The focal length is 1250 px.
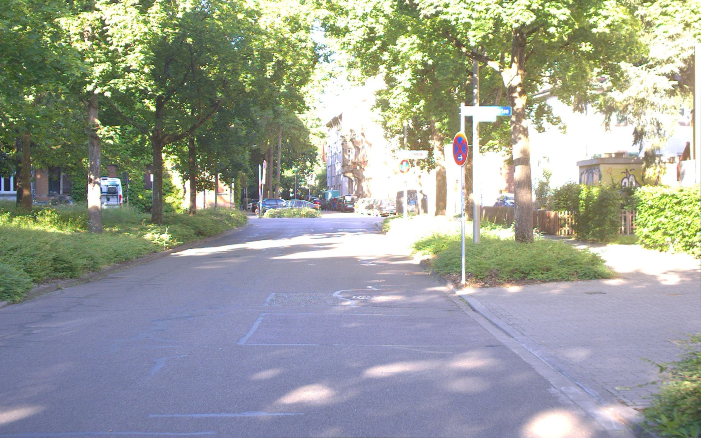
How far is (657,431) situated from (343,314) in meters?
9.02

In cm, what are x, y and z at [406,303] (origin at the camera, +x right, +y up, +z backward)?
(86, -131, -1860)

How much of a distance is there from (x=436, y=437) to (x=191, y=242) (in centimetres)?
3301

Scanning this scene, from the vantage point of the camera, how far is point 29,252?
71.0 feet

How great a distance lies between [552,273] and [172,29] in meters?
16.2

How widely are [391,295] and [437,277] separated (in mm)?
4826

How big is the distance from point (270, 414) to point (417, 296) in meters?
11.1

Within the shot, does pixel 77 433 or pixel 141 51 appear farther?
pixel 141 51

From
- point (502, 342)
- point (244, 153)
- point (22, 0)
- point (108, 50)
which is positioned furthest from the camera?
point (244, 153)

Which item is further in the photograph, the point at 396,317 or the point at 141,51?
the point at 141,51

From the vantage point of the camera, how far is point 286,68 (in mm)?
47194

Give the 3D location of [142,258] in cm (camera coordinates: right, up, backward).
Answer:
(-508, -107, -3091)

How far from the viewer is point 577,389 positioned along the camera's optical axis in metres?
10.2

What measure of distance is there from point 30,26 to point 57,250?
4029 mm

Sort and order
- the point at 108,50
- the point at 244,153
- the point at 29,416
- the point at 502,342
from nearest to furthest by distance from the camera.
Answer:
the point at 29,416 < the point at 502,342 < the point at 108,50 < the point at 244,153

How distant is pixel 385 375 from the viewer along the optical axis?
10902 mm

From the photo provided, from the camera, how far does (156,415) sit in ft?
29.2

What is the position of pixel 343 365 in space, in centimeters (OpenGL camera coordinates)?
(-4, -138, -1145)

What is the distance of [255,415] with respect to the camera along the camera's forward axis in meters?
8.86

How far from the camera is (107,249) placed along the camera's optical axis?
28620 mm

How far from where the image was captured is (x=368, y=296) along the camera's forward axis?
65.1 ft

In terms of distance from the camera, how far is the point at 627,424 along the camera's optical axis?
28.5ft

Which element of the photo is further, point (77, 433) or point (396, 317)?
point (396, 317)
